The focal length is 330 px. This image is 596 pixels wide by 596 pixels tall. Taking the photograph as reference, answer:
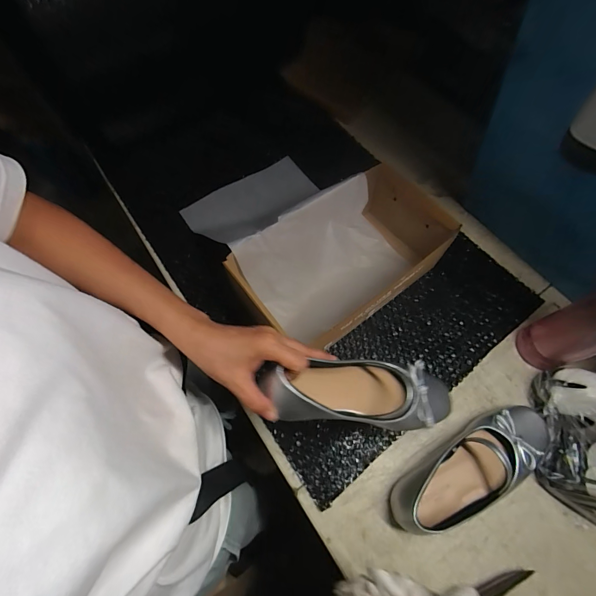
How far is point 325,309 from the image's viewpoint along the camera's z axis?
1.852ft

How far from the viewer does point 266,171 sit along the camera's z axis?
27.08 inches

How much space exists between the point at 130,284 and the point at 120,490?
7.35 inches

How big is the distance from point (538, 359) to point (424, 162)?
0.441 meters

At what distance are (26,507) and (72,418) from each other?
5.2 cm

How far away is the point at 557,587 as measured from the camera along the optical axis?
0.400 m

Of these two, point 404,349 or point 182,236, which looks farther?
point 182,236

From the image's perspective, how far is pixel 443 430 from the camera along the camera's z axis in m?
0.474

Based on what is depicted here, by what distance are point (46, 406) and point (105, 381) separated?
65mm

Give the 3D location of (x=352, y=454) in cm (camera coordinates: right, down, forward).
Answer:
(7.6, 21.8, 46.0)

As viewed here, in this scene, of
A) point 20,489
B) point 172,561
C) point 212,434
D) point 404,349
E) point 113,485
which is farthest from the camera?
point 404,349

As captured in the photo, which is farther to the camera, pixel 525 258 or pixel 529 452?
pixel 525 258

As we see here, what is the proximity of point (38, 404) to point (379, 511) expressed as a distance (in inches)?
16.60

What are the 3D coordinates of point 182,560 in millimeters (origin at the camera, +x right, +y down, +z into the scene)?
(-108, 244, 307)

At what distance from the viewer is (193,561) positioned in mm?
322

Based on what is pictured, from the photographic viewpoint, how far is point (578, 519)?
1.419 feet

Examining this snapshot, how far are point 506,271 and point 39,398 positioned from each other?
66.7 cm

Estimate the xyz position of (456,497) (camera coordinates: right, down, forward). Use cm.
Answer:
(20.2, 25.3, 42.1)

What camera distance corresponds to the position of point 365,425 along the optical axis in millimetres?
473

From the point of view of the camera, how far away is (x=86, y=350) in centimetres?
22.9

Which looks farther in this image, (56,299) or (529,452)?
(529,452)

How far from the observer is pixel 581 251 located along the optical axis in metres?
0.464

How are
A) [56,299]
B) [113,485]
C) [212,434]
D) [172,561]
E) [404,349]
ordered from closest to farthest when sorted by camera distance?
[113,485] → [56,299] → [172,561] → [212,434] → [404,349]
